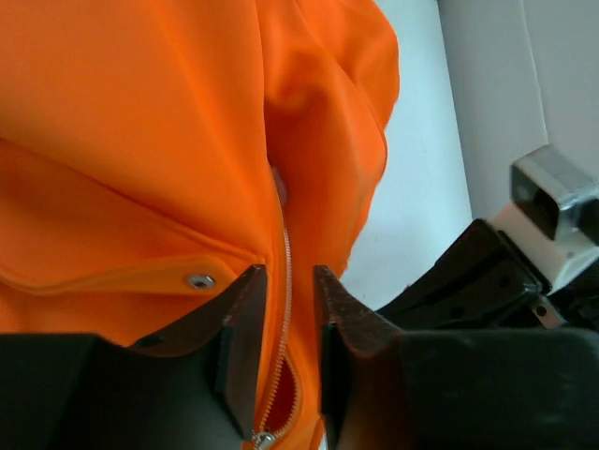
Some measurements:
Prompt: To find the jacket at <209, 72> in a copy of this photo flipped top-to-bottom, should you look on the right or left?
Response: left

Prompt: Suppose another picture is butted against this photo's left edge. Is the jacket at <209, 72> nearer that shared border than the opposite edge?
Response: yes

